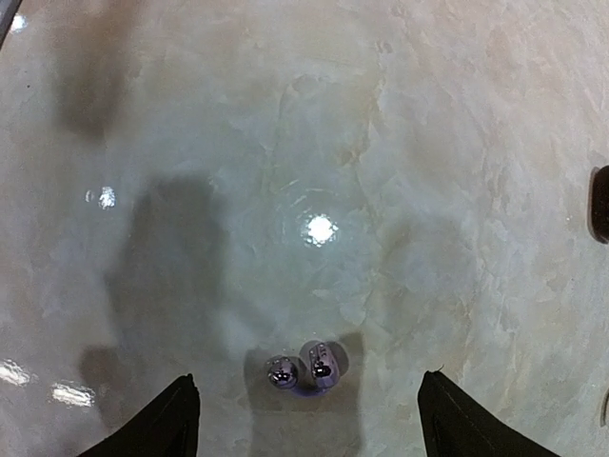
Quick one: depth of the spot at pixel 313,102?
13.7cm
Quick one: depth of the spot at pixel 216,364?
12.8cm
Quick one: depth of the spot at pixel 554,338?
15.9cm
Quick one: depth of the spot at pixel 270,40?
13.4cm
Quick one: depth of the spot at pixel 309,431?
13.4cm
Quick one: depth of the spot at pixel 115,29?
12.2cm
